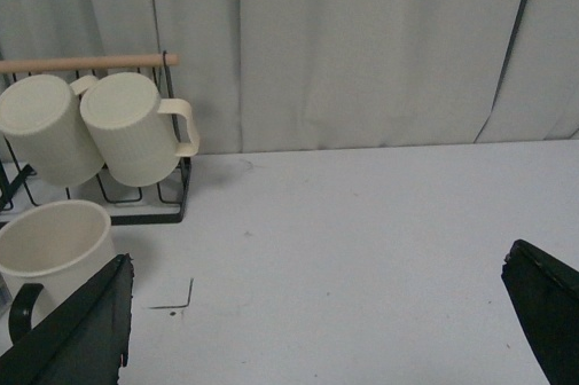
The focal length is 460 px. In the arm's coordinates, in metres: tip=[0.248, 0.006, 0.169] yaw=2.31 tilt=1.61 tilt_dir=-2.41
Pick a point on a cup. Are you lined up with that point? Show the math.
Cup: pixel (54, 243)
Going straight down, the gripper lands: below the image
Offset right in the image ≈ -0.208 m
Offset up in the image ≈ 0.257 m
Image right, in the arm's axes = (cos(yaw), sin(yaw)) = (cos(2.31), sin(2.31)) = (-0.674, 0.739)
Image up, in the arm's axes = (-sin(yaw), cos(yaw)) = (-0.739, -0.674)
Move = offset right × image right + offset up × image up = -0.208 × (-0.674, 0.739) + 0.257 × (-0.739, -0.674) = (-0.050, -0.327) m
Target = tip + move = (0.248, 0.006) + (-0.050, -0.327) = (0.198, -0.321) m
Distance to move = √((-0.050)² + (-0.327)²) = 0.331 m
Lined up (within 0.02 m)? 0.331 ≥ 0.02, so no
